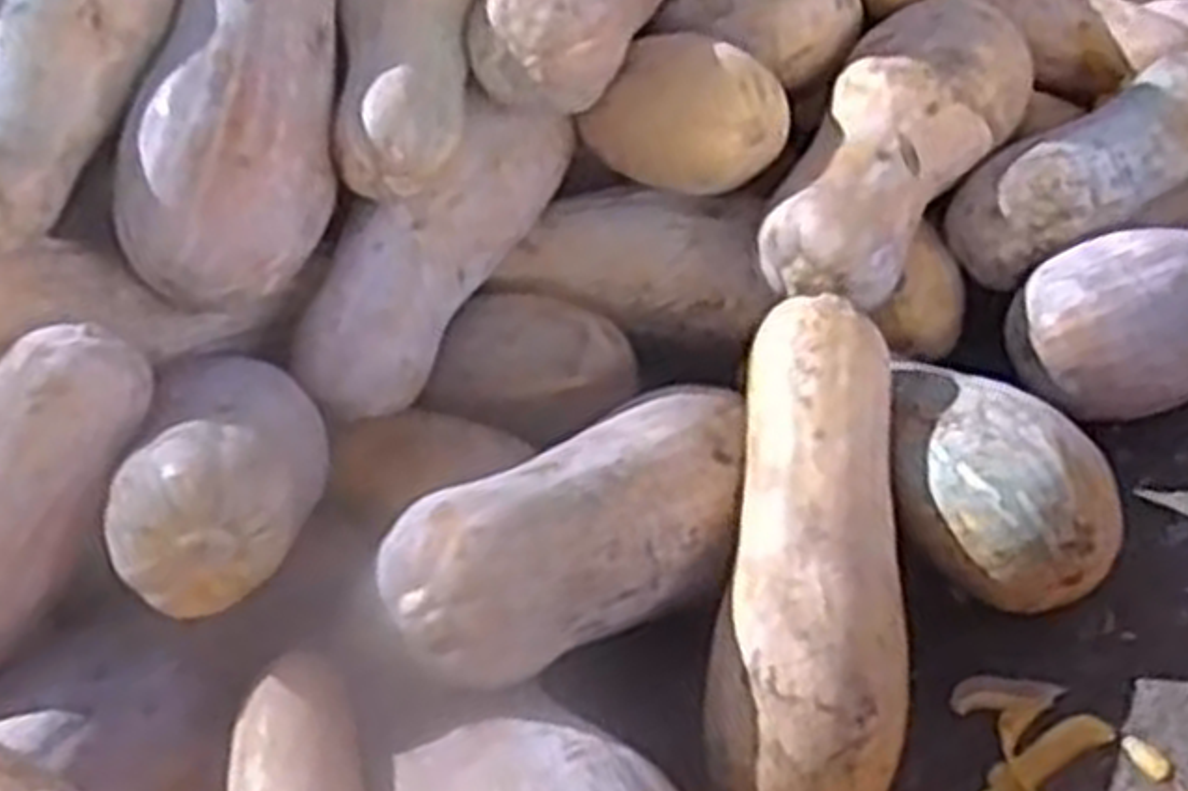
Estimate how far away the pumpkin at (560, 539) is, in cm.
108.4
